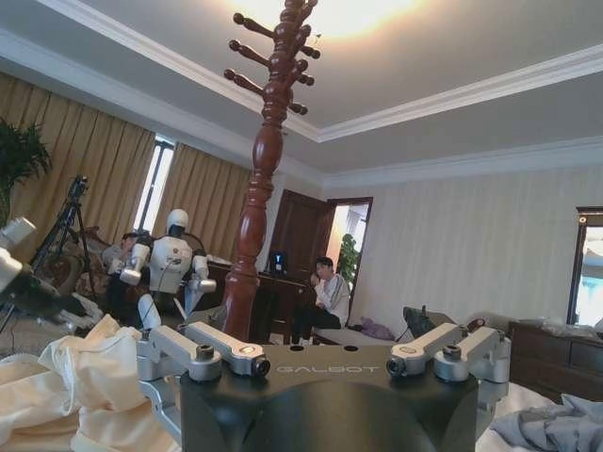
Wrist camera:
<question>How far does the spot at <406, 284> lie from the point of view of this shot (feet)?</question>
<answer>13.0</answer>
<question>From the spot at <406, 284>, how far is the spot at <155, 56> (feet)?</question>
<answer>10.9</answer>
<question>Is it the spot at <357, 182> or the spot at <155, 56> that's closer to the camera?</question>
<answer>spot at <155, 56></answer>
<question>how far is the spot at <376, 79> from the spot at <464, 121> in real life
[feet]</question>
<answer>2.7</answer>
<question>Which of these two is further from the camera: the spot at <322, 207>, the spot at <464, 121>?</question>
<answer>spot at <322, 207></answer>
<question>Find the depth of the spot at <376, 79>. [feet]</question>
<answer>9.9</answer>
